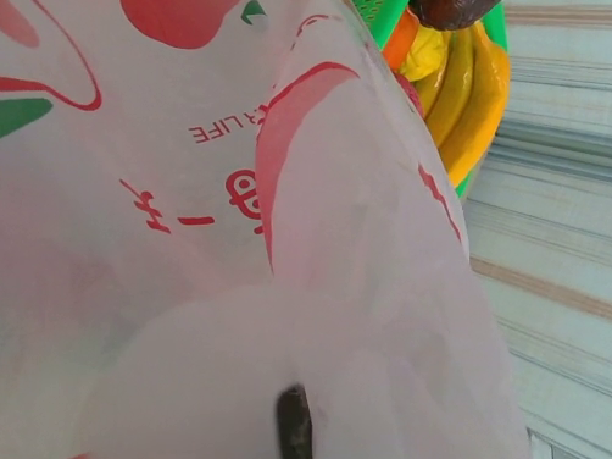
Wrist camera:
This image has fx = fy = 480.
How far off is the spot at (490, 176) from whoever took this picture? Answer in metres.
Approximately 0.904 metres.
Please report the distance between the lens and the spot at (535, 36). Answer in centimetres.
It's roughly 67.0 centimetres from the lens.
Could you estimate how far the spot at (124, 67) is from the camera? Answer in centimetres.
Approximately 23.4 centimetres.
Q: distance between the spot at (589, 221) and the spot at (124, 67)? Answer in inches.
About 31.7 inches, straight-line.
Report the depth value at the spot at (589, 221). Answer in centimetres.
That's 79.7 centimetres.
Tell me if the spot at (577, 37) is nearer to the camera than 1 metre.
Yep.
